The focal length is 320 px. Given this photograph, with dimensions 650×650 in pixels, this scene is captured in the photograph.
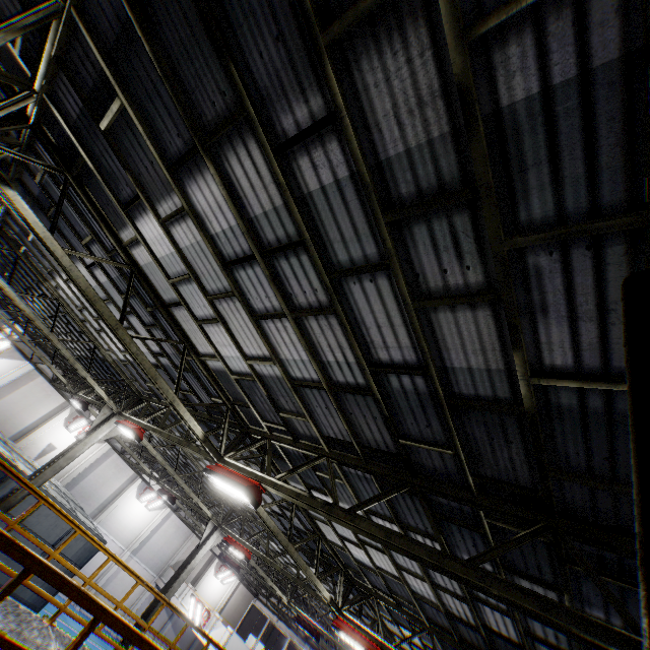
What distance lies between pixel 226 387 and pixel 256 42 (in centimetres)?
670

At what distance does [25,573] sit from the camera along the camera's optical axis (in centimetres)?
316

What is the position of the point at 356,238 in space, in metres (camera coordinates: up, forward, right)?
(0.92, 3.43, 0.34)

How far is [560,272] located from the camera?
2570 mm

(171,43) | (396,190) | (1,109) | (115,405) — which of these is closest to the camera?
(396,190)

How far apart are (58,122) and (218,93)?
396 cm

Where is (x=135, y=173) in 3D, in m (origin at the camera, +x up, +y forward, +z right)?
(2.32, 4.96, -2.89)

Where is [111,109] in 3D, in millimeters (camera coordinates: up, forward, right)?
(2866, 4316, -2839)

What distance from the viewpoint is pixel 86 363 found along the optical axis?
55.3ft

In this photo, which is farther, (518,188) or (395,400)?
(395,400)

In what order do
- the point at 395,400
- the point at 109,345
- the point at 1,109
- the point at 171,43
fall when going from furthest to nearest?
the point at 109,345 > the point at 1,109 > the point at 395,400 > the point at 171,43

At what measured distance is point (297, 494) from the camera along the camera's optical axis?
240 inches

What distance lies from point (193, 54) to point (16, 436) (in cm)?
2857

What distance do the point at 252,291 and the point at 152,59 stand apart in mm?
2898

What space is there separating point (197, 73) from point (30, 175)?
6.21 m

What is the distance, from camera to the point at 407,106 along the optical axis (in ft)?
8.20

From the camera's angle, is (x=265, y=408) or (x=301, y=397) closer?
(x=301, y=397)

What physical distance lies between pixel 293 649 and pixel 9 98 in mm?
41582

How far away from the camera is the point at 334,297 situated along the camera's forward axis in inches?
158

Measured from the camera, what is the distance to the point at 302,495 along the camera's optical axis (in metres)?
6.02

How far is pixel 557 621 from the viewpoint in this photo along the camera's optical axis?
10.9 ft

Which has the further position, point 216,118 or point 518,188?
point 216,118

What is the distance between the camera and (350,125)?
9.01 ft
